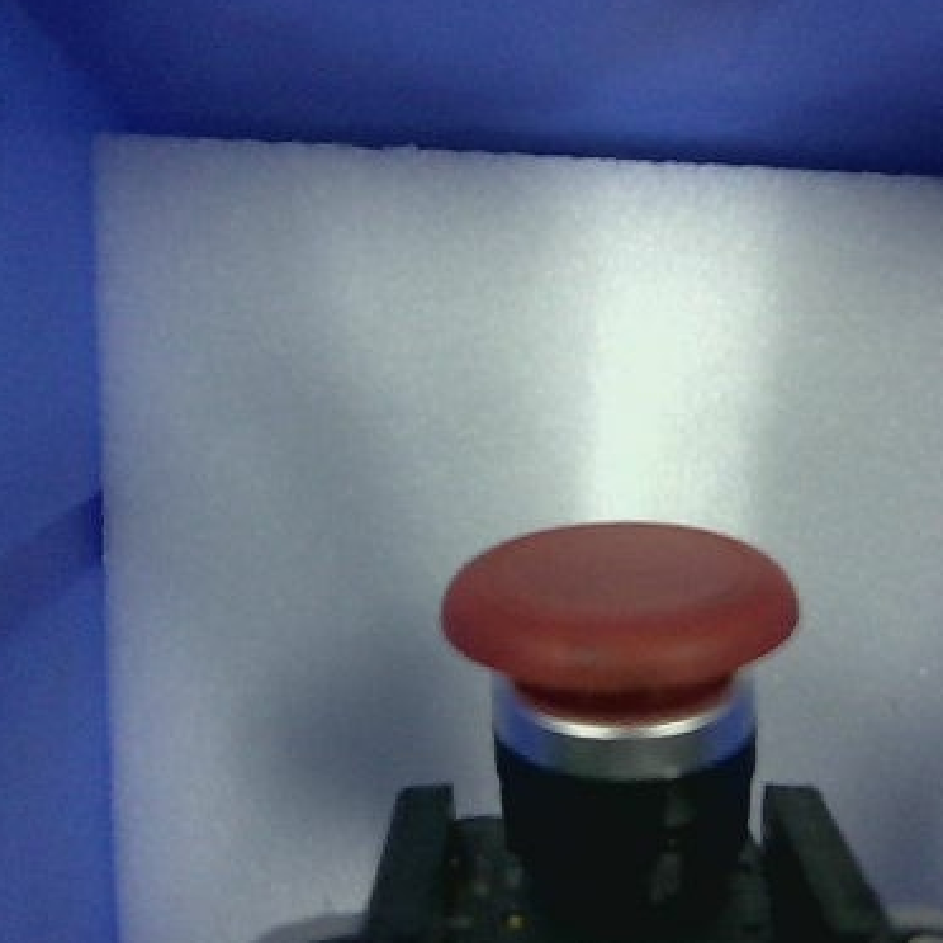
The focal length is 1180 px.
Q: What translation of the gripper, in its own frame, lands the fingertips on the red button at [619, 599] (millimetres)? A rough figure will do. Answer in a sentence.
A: The fingertips need to go 0 millimeters right, 40 millimeters up and 17 millimeters back.
